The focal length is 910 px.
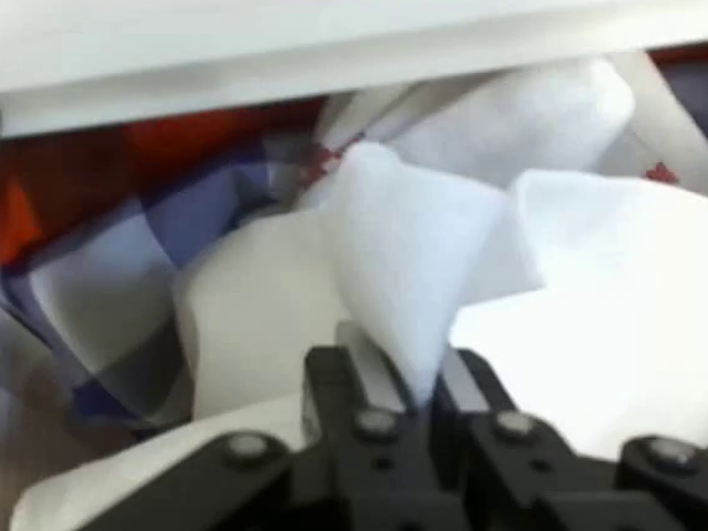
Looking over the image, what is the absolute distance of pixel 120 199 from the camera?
0.952 ft

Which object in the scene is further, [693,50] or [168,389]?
[168,389]

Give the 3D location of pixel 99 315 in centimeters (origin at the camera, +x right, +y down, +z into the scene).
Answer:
(-8.4, 1.6, 29.3)

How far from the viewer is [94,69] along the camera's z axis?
215 mm

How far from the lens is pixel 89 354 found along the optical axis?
295 mm

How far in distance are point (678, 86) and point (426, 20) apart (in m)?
0.072

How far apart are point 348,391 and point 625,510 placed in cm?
5.3

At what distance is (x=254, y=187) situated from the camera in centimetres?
28.7

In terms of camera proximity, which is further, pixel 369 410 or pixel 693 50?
pixel 693 50

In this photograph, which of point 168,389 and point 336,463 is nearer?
point 336,463

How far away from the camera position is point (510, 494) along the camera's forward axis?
11.8 centimetres

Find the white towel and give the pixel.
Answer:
(617,306)

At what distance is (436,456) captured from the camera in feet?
0.470

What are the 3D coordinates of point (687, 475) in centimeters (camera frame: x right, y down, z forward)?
(4.2, 2.7, 12.3)

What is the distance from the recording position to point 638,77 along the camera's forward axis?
0.229m

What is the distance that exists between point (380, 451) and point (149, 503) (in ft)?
0.107

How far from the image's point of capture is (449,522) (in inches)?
4.00

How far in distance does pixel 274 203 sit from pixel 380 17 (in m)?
0.095
